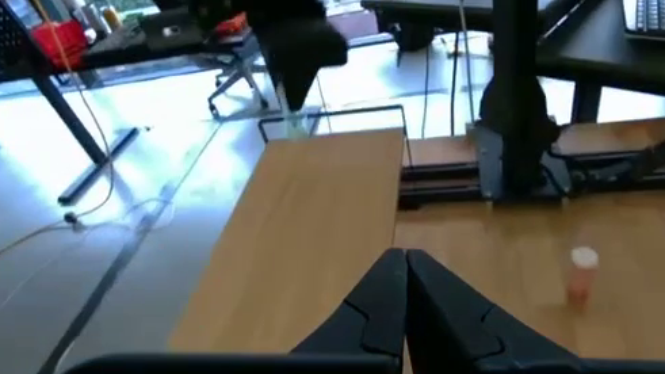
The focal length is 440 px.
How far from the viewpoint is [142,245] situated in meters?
2.28

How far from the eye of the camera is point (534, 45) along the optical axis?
20.42 inches

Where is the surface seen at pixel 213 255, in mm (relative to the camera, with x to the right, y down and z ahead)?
(-128, 74, 483)

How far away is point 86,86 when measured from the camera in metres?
4.02

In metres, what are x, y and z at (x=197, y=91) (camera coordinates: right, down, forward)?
(-1.130, -0.800, 3.782)

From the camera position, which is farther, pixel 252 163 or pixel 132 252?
pixel 252 163

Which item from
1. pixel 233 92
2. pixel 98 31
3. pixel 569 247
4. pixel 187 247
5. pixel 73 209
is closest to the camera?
pixel 569 247

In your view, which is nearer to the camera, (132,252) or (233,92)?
(132,252)

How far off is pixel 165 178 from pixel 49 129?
69.97 inches

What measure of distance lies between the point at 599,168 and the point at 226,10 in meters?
0.56

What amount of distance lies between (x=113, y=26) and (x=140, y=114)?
1.26m

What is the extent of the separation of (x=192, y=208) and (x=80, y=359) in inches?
36.20

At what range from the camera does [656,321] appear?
0.45 metres

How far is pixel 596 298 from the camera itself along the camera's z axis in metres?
0.48

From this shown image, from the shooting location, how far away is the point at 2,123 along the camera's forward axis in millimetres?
4213

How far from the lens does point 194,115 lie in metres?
3.45

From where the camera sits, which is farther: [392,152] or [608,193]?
[608,193]

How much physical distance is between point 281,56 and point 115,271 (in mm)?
2145

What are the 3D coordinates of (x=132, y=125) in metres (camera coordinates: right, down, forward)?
(-1.556, -0.479, 3.537)

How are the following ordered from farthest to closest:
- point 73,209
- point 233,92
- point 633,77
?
1. point 233,92
2. point 73,209
3. point 633,77

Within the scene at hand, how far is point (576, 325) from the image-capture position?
1.529ft

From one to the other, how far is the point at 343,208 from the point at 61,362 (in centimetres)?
181.9

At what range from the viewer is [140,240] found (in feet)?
7.65
